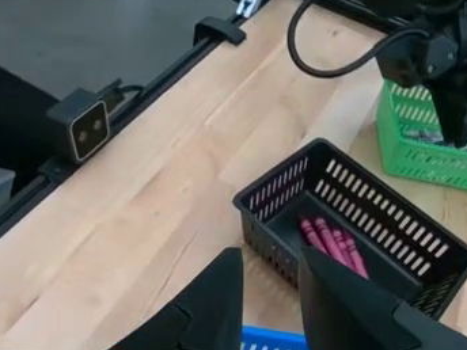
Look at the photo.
1. What's the depth to the pink crayon at [310, 232] (centimetres)? Return JSON.
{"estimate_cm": 36.7}
2. How should I move, left or right, to get my gripper in line with the pink crayon at [310, 232]? Return JSON.
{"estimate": "right"}
